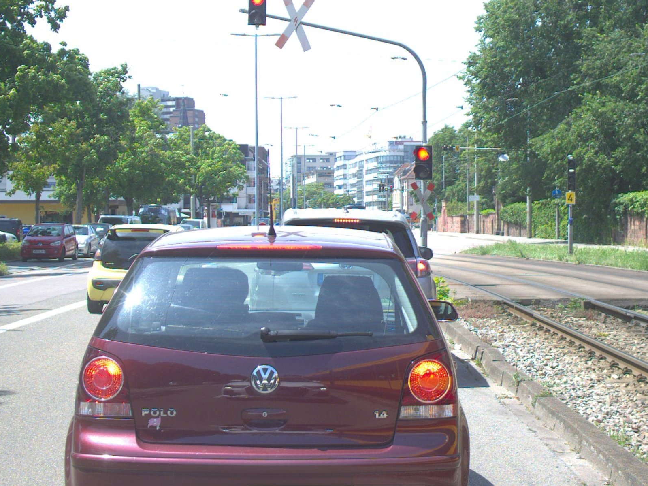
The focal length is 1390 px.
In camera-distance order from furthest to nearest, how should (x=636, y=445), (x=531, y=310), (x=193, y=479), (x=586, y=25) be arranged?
(x=586, y=25) > (x=531, y=310) > (x=636, y=445) > (x=193, y=479)

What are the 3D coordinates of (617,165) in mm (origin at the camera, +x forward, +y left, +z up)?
(66962, -14175, 3729)

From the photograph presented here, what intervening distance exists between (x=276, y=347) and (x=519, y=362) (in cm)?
993

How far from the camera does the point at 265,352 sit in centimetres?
514

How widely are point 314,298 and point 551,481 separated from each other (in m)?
3.60

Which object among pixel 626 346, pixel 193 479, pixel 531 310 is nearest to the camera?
pixel 193 479

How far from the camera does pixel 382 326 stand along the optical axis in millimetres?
5577

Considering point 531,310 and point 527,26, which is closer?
point 531,310

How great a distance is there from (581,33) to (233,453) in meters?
70.6

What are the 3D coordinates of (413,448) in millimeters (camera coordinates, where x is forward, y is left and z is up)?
(5228, -337, -768)

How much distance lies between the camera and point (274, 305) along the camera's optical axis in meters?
5.12

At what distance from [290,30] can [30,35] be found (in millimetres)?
28171

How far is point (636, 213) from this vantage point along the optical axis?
219 ft

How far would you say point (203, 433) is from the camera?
16.9ft

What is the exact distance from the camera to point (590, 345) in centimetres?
1681

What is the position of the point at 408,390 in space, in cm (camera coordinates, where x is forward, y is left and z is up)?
(523, -32, -55)

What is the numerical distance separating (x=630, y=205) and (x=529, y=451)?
59141 mm

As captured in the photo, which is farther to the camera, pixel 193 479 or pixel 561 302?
pixel 561 302

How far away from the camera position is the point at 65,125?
205ft

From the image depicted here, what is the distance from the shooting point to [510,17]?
71.2m

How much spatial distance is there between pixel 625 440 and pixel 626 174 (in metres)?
60.7

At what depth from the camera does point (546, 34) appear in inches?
2790

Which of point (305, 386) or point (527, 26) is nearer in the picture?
point (305, 386)
